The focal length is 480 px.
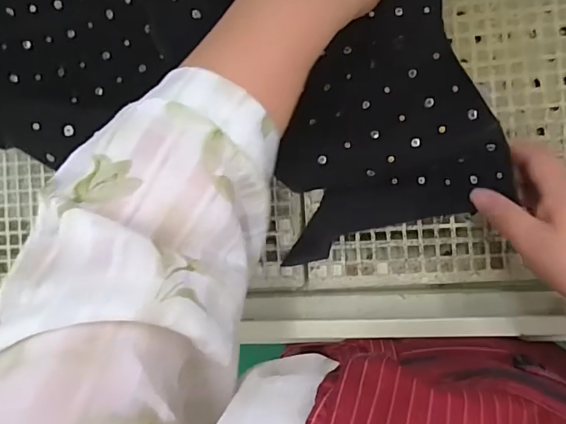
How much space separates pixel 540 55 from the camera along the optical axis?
0.361m

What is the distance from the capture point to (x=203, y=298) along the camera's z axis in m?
0.233

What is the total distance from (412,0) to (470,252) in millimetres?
217

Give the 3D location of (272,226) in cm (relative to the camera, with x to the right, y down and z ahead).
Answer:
(-0.7, 1.2, 42.8)

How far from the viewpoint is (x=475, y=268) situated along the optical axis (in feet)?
1.259

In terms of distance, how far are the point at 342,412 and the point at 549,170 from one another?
0.699ft

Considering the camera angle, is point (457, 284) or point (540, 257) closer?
point (540, 257)

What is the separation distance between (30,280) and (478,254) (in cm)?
31.6

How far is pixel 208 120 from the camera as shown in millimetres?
255

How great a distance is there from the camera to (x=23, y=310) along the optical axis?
0.662ft

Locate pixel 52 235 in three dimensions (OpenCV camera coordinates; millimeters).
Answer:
(-103, 10, 232)

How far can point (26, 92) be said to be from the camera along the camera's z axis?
0.480 m

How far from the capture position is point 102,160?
0.251 meters

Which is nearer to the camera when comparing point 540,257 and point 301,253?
point 540,257

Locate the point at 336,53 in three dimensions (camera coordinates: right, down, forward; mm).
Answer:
(47, -136, 399)

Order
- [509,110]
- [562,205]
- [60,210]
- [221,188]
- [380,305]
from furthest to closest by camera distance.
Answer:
[380,305]
[509,110]
[562,205]
[221,188]
[60,210]

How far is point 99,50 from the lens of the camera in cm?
45.5

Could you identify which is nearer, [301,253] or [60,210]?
[60,210]

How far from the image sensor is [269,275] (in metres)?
0.431

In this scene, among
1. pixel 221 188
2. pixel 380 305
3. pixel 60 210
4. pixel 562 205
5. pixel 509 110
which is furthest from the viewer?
pixel 380 305

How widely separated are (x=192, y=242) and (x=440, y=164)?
20.0cm

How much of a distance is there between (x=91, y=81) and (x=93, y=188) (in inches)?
10.07

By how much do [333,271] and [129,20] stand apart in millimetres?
289
